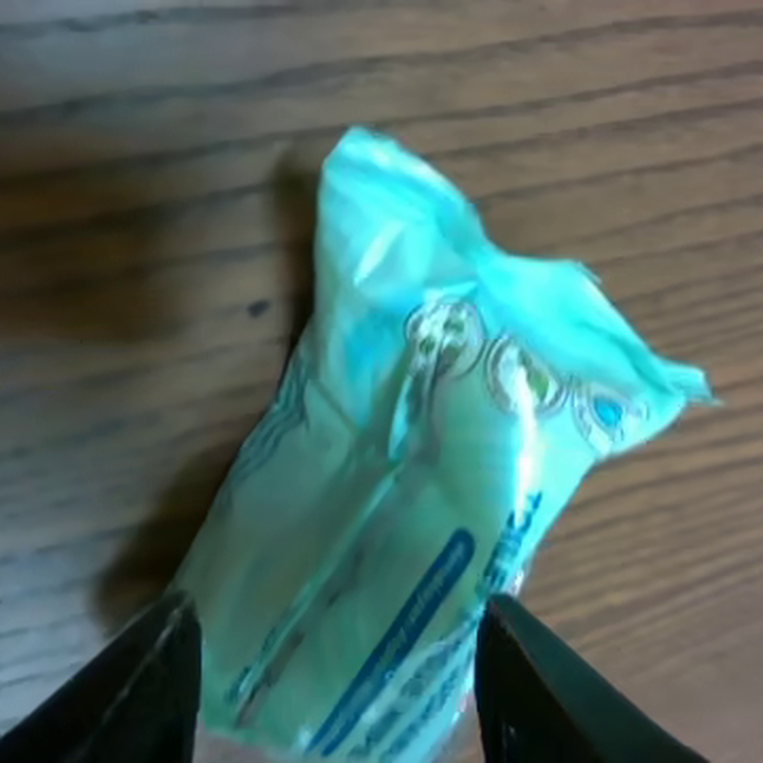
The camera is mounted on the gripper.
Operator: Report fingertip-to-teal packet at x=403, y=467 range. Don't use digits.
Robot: One inch
